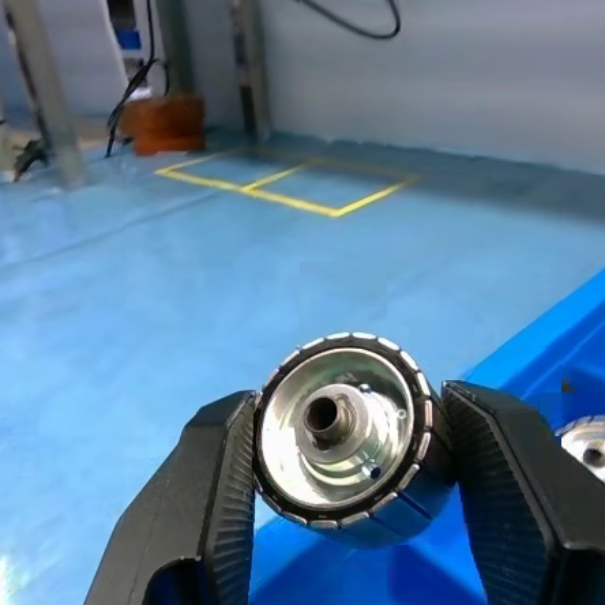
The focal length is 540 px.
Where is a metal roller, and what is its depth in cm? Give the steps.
Pixel: (352, 450)
Endpoints: (328, 337), (369, 547)
Size in the image = √((369 - 328)² + (547 - 337)²) = 214 px
True size ≈ 4.0 cm
Distance = focal length × true size / size in the image = 540 × 4.0 / 214 = 10.1 cm
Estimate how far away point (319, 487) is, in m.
0.096
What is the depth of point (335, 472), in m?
0.095
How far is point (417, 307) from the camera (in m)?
0.420
